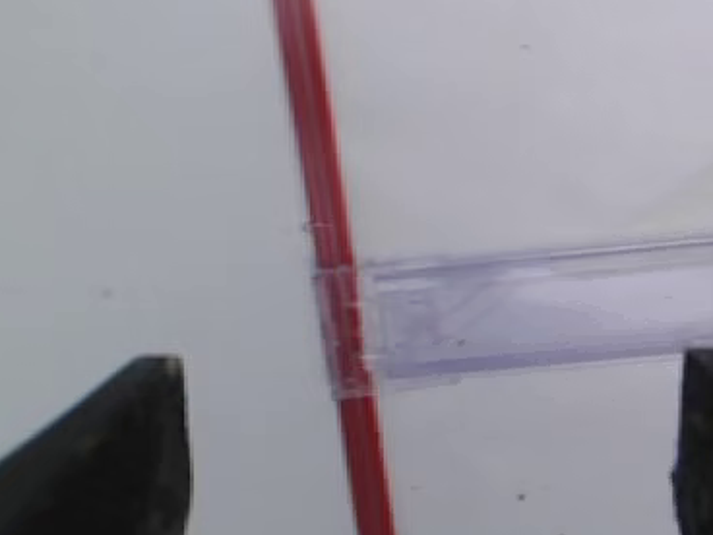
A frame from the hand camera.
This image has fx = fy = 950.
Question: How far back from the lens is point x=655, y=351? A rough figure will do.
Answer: 0.27 m

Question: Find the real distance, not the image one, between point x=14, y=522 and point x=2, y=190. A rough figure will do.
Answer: 0.20 m

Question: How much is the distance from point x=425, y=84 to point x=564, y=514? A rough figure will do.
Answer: 0.14 m

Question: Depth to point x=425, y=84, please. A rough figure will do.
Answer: 0.25 m

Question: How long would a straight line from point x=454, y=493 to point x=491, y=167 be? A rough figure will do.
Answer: 0.10 m

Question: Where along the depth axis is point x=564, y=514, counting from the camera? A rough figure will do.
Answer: 0.29 m

